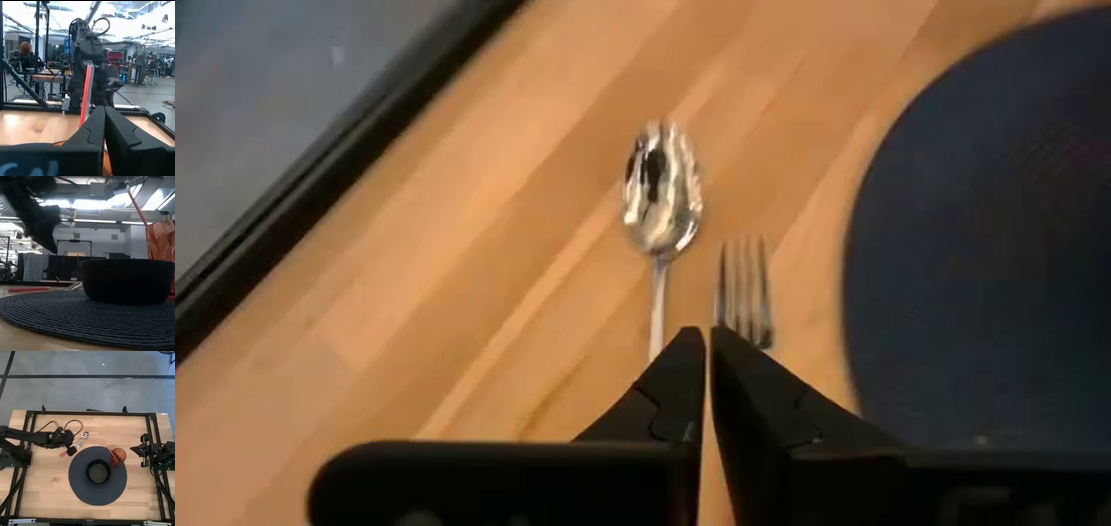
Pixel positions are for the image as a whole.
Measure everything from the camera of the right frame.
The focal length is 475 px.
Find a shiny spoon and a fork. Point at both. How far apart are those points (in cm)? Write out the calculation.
Shiny spoon: pixel (661, 189), depth ≈ 25.2 cm
Fork: pixel (746, 285), depth ≈ 23.4 cm
Gap across the image ≈ 6.5 cm
Depth gap = 25.2 - 23.4 = 1.8 cm
Distance = √(gap across the image² + depth gap²) = √(6.5² + 1.8²) = 6.7 cm
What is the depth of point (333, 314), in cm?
25.6
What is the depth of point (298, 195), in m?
0.278
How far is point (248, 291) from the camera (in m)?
0.268
